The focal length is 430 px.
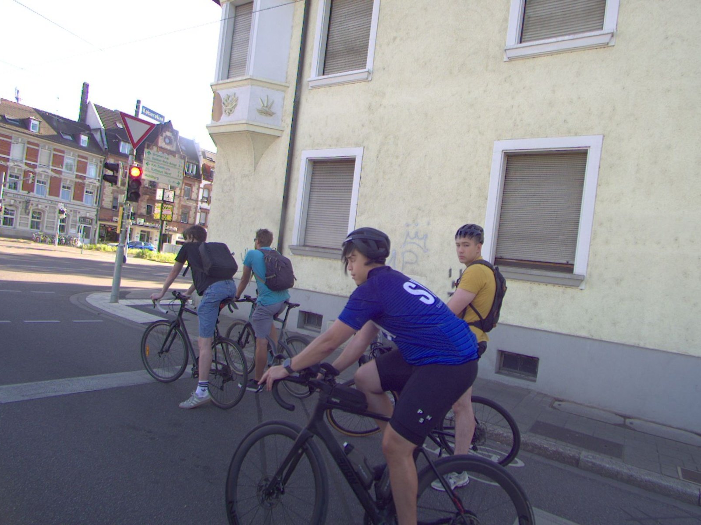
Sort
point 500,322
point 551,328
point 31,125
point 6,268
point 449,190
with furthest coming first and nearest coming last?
1. point 31,125
2. point 6,268
3. point 449,190
4. point 551,328
5. point 500,322

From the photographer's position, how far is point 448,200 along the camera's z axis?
23.3 ft

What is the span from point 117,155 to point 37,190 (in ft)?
33.2

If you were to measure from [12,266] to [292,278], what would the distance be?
52.3 feet

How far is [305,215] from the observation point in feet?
29.5

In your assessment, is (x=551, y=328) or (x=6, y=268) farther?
(x=6, y=268)

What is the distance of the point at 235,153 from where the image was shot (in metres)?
10.0

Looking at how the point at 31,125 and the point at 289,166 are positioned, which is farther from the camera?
the point at 31,125

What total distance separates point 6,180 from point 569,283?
195ft

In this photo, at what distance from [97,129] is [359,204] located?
6174 centimetres

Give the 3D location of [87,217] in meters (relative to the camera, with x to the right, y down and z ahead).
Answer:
(-32.46, -5.28, 55.77)

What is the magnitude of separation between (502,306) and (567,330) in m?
3.41

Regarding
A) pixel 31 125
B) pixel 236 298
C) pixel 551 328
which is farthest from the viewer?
pixel 31 125

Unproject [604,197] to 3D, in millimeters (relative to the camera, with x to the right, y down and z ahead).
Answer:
(3521, -862, 5811)

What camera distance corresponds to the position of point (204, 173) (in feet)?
227

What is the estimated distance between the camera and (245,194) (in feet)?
32.8

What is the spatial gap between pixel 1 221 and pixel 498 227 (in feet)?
190

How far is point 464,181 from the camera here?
22.9 ft

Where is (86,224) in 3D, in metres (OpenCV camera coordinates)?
(-32.73, -4.52, 56.08)

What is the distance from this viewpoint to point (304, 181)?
8965mm

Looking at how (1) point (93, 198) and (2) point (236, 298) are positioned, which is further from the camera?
(1) point (93, 198)

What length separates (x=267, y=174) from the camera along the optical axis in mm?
9604

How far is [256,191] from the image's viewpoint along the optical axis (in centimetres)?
977
